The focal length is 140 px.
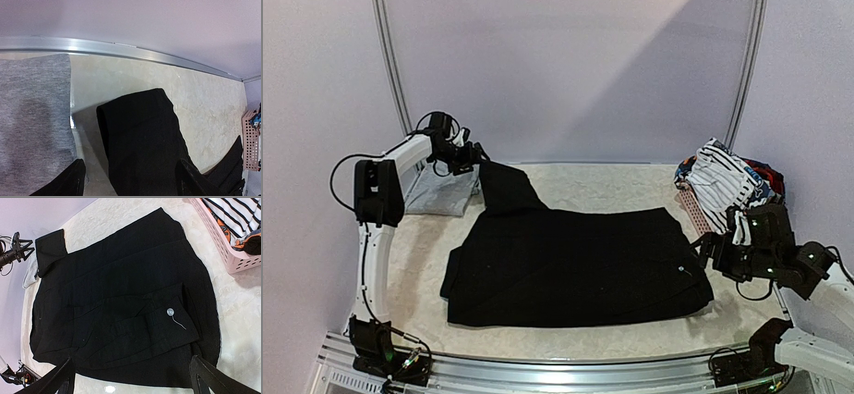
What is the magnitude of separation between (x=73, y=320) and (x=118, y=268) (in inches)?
7.09

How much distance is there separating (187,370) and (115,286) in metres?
0.212

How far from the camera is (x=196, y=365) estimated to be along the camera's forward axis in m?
0.083

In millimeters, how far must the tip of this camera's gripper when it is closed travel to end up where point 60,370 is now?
51

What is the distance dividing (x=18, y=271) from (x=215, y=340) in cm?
101.3

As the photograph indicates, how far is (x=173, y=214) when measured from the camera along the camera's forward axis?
267 mm

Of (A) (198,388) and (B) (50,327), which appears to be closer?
(A) (198,388)

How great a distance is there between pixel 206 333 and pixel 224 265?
0.118 meters

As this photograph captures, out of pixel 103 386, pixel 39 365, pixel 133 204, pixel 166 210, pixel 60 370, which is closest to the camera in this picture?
pixel 60 370

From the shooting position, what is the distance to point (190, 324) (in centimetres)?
17.8

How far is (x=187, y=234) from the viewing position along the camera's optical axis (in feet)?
0.794

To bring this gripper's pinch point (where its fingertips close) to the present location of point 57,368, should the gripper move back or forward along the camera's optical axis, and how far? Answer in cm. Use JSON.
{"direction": "back", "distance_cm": 1.9}

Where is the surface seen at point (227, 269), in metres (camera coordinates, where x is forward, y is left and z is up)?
(0.180, -0.151, 0.040)

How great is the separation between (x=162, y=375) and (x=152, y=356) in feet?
0.125

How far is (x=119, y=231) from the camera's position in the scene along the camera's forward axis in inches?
13.41

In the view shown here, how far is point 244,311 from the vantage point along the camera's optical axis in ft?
0.537

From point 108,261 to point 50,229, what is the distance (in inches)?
22.59

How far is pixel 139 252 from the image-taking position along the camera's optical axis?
28.5 cm

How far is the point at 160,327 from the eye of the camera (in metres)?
0.214

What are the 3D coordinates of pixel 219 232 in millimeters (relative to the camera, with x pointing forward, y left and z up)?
(133, -107, 77)

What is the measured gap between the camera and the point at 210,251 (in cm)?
21.1

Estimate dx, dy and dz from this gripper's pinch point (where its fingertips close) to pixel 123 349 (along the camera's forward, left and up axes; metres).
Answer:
(0.152, 0.015, -0.048)

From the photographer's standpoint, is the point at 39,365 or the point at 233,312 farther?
the point at 39,365

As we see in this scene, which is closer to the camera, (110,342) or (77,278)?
(110,342)

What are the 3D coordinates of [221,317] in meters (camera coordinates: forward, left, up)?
(0.182, -0.139, -0.034)

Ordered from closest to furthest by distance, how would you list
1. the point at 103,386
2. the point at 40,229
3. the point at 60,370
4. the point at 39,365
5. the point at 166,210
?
the point at 60,370
the point at 103,386
the point at 166,210
the point at 39,365
the point at 40,229

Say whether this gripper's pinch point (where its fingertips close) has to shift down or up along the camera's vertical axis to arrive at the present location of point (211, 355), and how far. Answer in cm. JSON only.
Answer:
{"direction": "down", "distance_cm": 3.2}
